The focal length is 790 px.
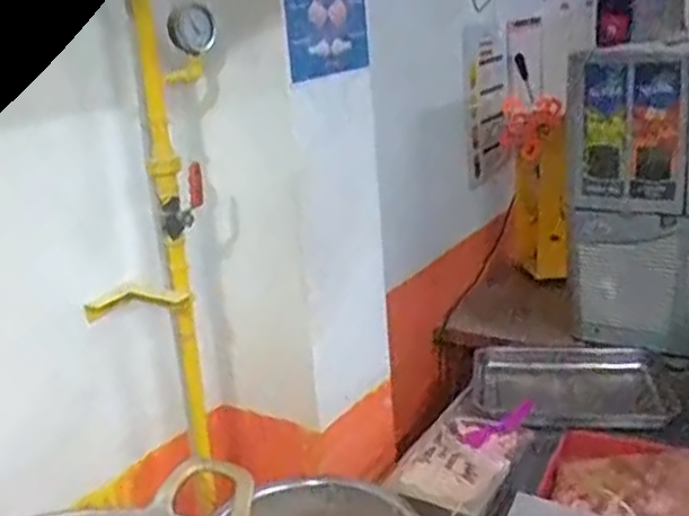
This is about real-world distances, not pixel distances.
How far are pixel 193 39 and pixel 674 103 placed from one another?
920mm

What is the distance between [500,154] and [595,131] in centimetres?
45.7

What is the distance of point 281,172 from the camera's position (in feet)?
3.65

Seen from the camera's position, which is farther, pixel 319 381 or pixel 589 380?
pixel 589 380

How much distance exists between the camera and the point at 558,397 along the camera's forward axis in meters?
1.70

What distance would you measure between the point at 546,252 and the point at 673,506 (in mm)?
1202

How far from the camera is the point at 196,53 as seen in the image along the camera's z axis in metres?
1.02

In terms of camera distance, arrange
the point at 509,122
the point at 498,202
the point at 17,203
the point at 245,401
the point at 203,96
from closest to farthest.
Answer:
the point at 17,203 → the point at 203,96 → the point at 245,401 → the point at 509,122 → the point at 498,202

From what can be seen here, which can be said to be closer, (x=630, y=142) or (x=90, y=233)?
(x=90, y=233)

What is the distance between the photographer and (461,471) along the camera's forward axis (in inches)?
46.94

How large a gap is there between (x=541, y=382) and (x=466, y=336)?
1.024ft

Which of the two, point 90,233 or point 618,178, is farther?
point 618,178

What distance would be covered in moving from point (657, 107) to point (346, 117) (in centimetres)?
71.4

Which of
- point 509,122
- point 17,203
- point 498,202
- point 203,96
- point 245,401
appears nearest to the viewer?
point 17,203

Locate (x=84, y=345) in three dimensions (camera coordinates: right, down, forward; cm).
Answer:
(-36.4, 12.2, 110.3)

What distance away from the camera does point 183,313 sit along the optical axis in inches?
41.64

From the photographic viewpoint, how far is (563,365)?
1.66 meters

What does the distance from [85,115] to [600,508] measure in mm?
932

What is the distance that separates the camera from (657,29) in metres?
2.02

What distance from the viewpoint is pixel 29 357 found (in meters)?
1.07

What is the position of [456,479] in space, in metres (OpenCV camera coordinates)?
(0.168, 0.332, 1.180)

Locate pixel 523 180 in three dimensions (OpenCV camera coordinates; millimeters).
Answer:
(474, -204, 2072)

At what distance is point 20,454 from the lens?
1.09m
